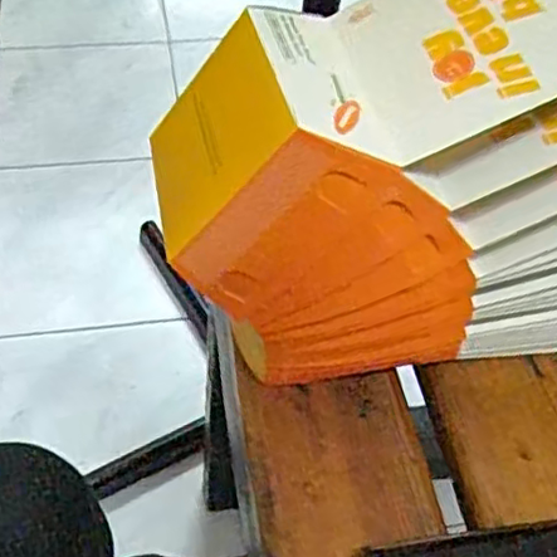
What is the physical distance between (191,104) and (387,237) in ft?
0.392

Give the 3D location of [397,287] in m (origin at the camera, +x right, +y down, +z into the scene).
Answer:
(0.055, 0.004, 0.358)

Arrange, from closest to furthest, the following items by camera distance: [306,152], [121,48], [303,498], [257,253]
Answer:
[306,152], [257,253], [303,498], [121,48]

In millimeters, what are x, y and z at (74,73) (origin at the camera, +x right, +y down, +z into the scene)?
(-372, -374, 1374)

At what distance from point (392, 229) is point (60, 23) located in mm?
1270

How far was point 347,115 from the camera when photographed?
12.69 inches

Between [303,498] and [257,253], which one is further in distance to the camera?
[303,498]

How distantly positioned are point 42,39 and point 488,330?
3.988 feet

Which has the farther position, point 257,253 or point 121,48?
point 121,48

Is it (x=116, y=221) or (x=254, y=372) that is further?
(x=116, y=221)

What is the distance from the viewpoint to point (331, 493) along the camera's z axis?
38.6 cm

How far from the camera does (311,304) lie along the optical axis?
0.359 meters

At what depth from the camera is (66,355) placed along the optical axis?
0.957m

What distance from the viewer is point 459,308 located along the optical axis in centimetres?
39.2

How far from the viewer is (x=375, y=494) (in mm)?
389

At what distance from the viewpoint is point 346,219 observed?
323mm

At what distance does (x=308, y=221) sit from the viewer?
324mm

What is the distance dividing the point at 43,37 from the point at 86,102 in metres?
0.203

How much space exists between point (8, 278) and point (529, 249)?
83.4 centimetres

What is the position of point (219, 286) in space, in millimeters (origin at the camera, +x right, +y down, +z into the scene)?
(-26, 3, 345)

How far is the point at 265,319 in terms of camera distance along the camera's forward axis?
14.36 inches

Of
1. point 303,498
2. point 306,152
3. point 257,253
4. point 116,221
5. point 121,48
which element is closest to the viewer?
point 306,152

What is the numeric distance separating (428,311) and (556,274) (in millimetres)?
69
